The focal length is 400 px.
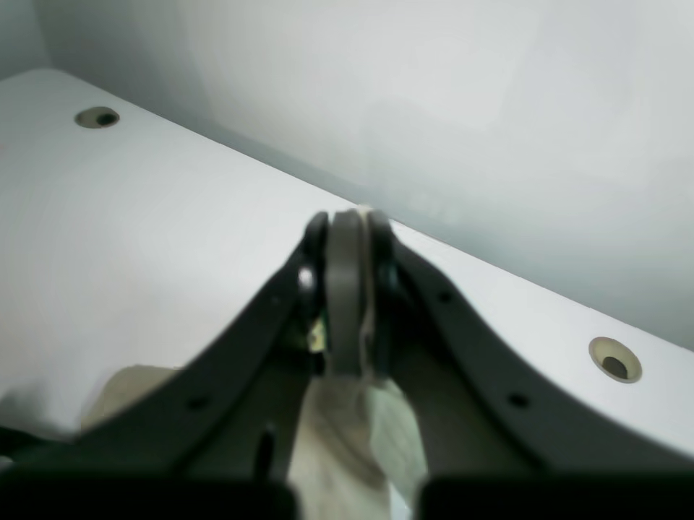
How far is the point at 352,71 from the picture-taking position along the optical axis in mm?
608

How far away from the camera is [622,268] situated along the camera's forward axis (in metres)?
0.580

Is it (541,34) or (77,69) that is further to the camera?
(77,69)

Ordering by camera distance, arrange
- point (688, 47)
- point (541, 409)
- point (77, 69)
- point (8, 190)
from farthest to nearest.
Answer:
point (77, 69), point (8, 190), point (688, 47), point (541, 409)

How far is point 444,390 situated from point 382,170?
63.6 centimetres

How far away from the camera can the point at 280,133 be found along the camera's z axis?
29.11 inches

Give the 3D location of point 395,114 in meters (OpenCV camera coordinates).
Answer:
(0.076, -0.227, 0.615)

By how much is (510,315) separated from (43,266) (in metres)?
0.584

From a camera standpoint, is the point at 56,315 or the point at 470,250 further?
the point at 470,250

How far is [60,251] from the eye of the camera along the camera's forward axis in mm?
500

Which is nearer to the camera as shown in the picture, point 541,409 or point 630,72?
point 541,409

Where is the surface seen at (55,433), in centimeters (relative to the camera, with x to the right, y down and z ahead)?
(-26.5, 15.8, 36.6)

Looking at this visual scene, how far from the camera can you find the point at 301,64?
0.641 m

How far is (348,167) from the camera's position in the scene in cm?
70.9

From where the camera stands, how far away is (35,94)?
0.723m

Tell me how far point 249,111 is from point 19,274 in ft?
1.470

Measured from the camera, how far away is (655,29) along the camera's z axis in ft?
1.379

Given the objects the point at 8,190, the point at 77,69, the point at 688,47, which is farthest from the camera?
the point at 77,69

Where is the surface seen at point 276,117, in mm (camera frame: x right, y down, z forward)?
(-126, -258, 722)

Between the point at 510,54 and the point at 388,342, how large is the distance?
0.528 meters

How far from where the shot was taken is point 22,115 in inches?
26.71

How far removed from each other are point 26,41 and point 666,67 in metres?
1.115

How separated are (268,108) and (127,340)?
0.471m
